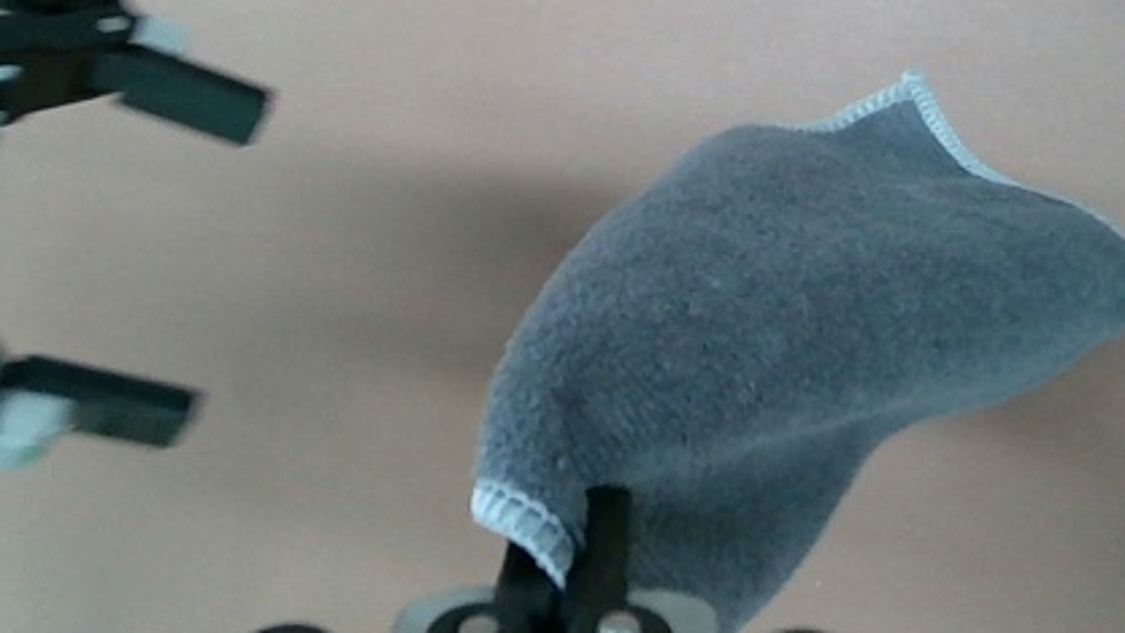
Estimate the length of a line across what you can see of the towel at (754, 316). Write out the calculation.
Physical size ≈ 6.8 cm
Edges: (653, 186), (865, 460)
Size in the image = √((865 - 653)² + (460 - 186)²) = 346 px
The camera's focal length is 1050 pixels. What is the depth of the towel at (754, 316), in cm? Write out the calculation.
Depth = focal length · physical size / size in the image = 1050 · 6.8 / 346 = 20.6 cm
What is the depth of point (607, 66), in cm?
57.9
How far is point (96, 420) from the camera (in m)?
0.272
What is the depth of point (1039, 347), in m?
0.234
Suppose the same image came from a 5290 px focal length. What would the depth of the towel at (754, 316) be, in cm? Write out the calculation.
Depth = focal length · physical size / size in the image = 5290 · 6.8 / 346 = 104.0 cm
